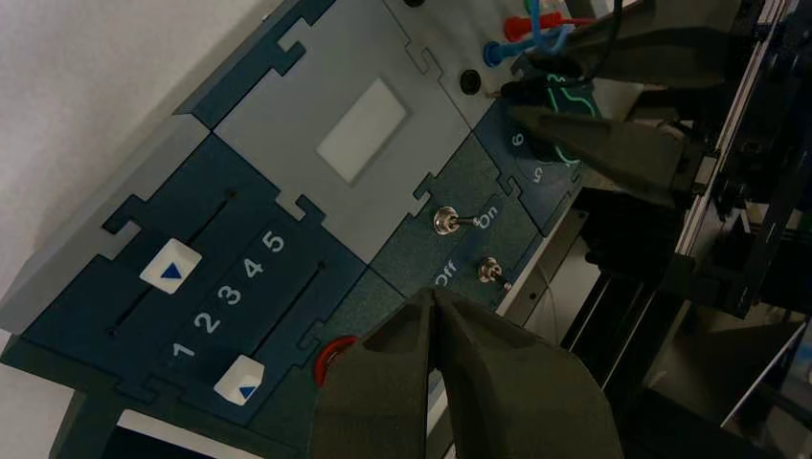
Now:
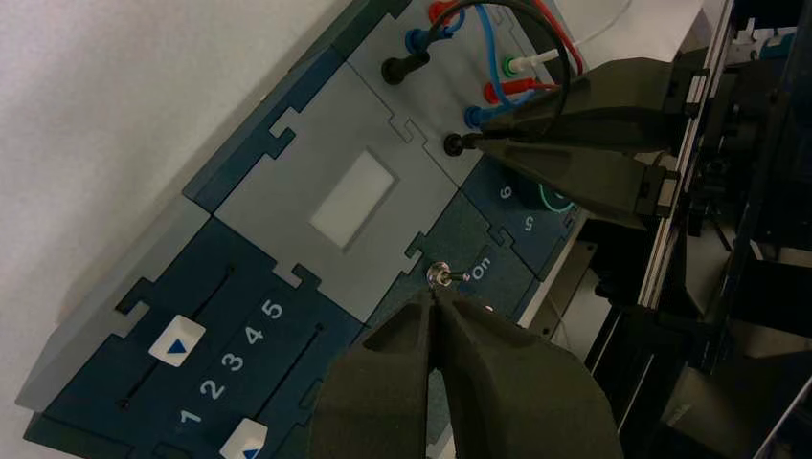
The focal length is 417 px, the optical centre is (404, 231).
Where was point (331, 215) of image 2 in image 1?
[339, 145]
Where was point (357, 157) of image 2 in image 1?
[370, 84]
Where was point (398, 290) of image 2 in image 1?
[404, 232]
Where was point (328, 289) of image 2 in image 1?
[333, 225]
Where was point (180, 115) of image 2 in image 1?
[172, 29]
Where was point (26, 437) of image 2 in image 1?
[2, 360]
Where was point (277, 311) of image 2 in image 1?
[278, 244]
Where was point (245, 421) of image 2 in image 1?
[242, 358]
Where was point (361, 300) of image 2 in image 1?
[366, 240]
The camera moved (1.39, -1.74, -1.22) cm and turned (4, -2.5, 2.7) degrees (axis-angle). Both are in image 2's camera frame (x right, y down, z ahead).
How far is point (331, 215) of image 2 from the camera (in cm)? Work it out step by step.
Same point in image 1: (339, 145)
Lens distortion: small
Without the rotation = (339, 145) rotated by (-4, 2.5, -2.7) degrees = (355, 178)
Parallax in y = 178 − 215 = -37 px
Pixels from centre = 178 − 231 = -53 px
Depth = (focal length × move down − pixels from centre × move ahead) ÷ parallax = (417 × (-1.74) − (-53) × (-1.22)) ÷ (-37) = (-725.58 − 64.66) ÷ (-37) = -790.24 ÷ (-37) = 21.4 cm
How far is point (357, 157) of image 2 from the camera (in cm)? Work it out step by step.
Same point in image 1: (370, 84)
Lens distortion: small
Without the rotation = (370, 84) rotated by (-4, 2.5, -2.7) degrees = (383, 118)
Parallax in y = 118 − 157 = -39 px
Pixels from centre = 118 − 231 = -113 px
Depth = (focal length × move down − pixels from centre × move ahead) ÷ parallax = (417 × (-1.74) − (-113) × (-1.22)) ÷ (-39) = (-725.58 − 137.86) ÷ (-39) = -863.44 ÷ (-39) = 22.1 cm
